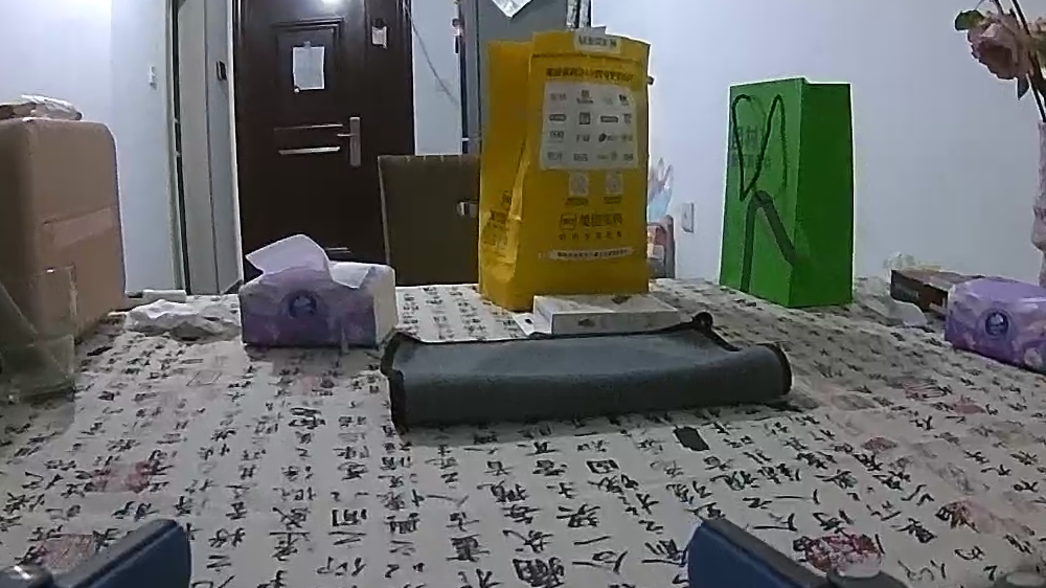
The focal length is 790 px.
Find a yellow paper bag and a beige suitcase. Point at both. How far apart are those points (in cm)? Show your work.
Yellow paper bag: at (564, 97), depth ≈ 80.1 cm
Beige suitcase: at (41, 182), depth ≈ 64.3 cm
Offset in the image plane ≈ 51.0 cm
Depth offset = 80.1 - 64.3 = 15.8 cm
Straight-line distance = sqrt(offset in the image plane^2 + depth offset^2) = sqrt(51.0^2 + 15.8^2) = 53.4 cm
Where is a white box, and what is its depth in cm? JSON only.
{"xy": [559, 314], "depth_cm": 74.5}
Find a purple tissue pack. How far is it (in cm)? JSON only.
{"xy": [1035, 329], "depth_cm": 55.5}
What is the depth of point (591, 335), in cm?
69.9
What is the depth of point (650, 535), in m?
0.362
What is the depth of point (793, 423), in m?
0.497
